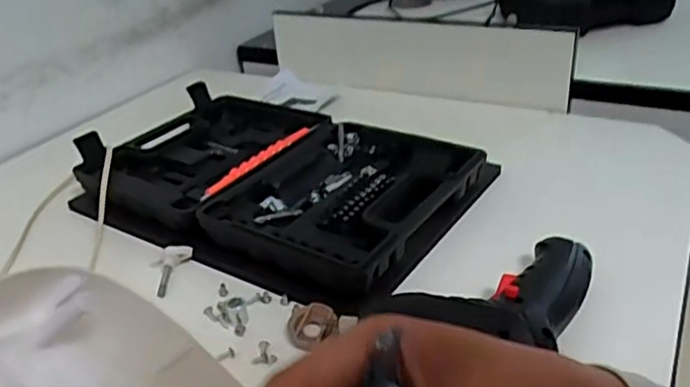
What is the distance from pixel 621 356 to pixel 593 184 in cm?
35.7

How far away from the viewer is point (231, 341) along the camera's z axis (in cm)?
42.8

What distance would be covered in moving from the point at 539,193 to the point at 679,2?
1.436 ft

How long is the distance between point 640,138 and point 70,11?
0.69 m

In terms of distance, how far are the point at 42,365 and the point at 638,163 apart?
2.304 feet

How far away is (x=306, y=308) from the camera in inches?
16.95

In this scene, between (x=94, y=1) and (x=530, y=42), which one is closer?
(x=530, y=42)

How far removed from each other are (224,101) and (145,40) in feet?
0.68

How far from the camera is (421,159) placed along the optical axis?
59.8 centimetres

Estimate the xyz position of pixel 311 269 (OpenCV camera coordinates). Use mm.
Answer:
(-24, 54, 443)

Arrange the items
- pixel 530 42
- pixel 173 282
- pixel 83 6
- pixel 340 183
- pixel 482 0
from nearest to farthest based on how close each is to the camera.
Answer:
1. pixel 173 282
2. pixel 340 183
3. pixel 530 42
4. pixel 83 6
5. pixel 482 0

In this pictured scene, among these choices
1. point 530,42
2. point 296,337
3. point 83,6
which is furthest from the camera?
point 83,6

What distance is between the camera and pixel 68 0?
2.407 feet

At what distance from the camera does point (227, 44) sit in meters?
1.02

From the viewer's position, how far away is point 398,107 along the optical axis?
844mm

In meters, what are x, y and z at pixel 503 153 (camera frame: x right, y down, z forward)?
(0.239, -0.061, 0.938)

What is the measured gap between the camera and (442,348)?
185 mm

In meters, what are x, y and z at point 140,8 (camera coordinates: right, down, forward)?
(-0.281, -0.254, 0.850)

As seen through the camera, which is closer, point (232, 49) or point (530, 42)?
point (530, 42)

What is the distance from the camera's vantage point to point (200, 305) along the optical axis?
0.46m

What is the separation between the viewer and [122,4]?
2.692ft

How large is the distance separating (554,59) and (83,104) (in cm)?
59.6

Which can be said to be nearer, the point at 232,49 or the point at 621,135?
the point at 621,135
